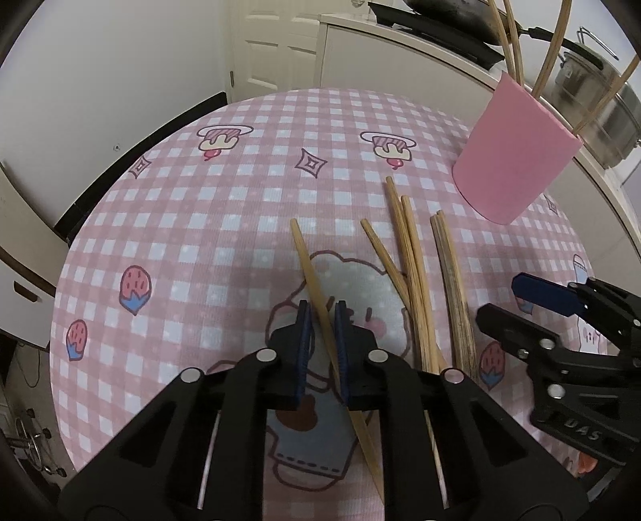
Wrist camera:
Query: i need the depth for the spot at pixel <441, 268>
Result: 14.8 centimetres
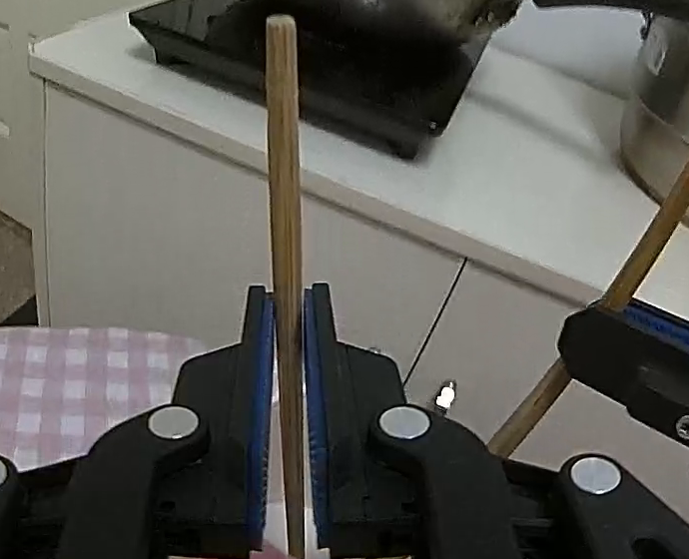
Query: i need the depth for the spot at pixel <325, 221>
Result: 44.3 centimetres
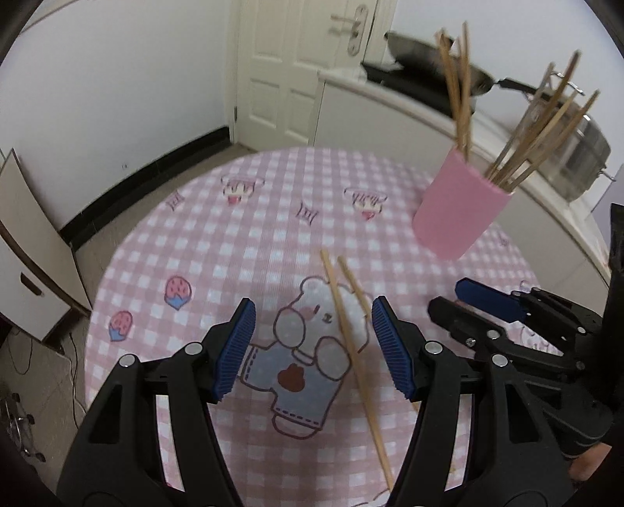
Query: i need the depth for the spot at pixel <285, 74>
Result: 102.9 centimetres
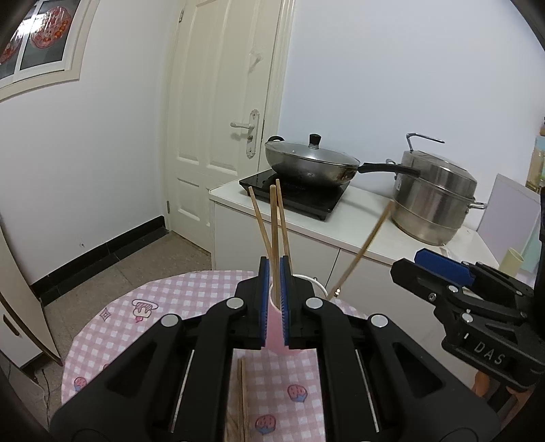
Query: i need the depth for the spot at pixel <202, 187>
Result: 132.4 centimetres
